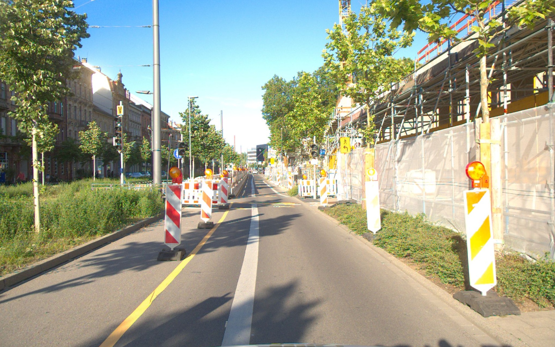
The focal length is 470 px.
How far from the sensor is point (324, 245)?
32.2ft

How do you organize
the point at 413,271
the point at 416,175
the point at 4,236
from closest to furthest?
1. the point at 413,271
2. the point at 4,236
3. the point at 416,175

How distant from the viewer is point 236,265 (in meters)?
7.62

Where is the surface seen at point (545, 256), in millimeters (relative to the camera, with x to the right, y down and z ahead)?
(3242, 1007, 5744)

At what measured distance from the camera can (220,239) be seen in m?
10.7

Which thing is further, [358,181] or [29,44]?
[358,181]

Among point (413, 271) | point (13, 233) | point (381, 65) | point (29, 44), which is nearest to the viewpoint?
point (413, 271)

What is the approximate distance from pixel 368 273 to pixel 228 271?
7.00 ft

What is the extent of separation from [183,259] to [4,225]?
172 inches

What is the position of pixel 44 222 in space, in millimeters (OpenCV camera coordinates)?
(-5389, 1118, 10591)

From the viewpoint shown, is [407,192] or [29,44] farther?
[407,192]

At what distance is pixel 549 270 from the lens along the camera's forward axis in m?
5.55

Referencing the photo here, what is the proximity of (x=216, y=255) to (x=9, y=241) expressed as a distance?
3.76m

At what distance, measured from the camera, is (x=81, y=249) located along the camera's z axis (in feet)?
28.1

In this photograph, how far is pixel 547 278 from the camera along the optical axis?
5.43 meters

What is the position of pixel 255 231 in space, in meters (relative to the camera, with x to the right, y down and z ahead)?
(-0.68, 1.50, 12.13)

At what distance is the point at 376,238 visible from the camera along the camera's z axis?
1031 centimetres

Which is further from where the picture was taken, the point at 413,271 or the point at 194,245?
the point at 194,245

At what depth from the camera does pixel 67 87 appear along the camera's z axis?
10.4 metres

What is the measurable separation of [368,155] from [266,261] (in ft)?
28.7

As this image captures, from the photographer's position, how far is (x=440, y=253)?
7.53 meters

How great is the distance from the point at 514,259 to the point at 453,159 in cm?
336

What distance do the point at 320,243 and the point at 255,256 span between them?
6.93ft
